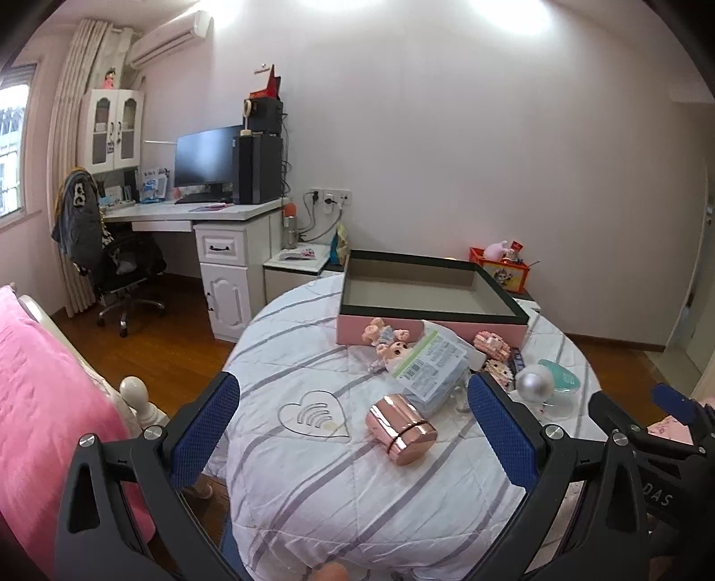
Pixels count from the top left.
Is the spot at pixel column 387, row 518 in front of the spot at pixel column 196, row 330, as seen from the camera? Yes or no?
Answer:
yes
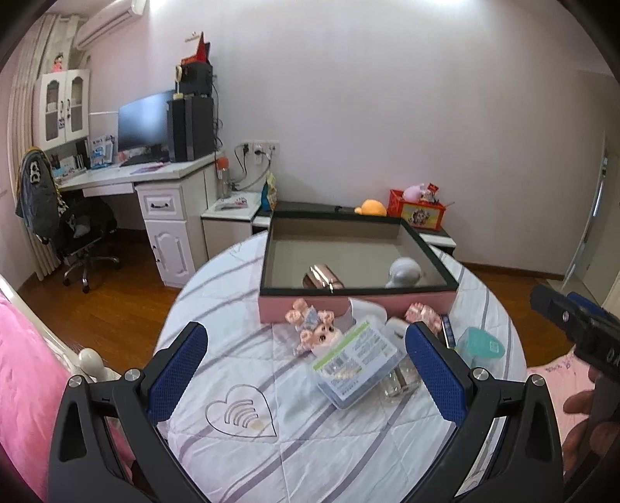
Is the spot at pixel column 149, row 193 in front of the spot at pixel column 256, row 319, as seen from the camera? Yes or no?
Answer:
no
